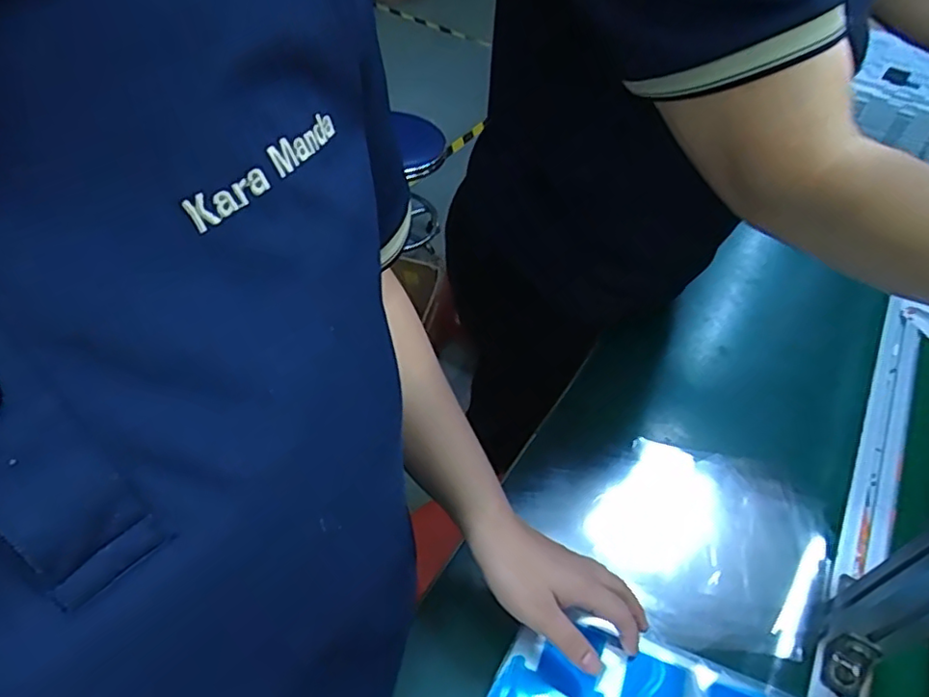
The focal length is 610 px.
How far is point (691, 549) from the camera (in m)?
0.561
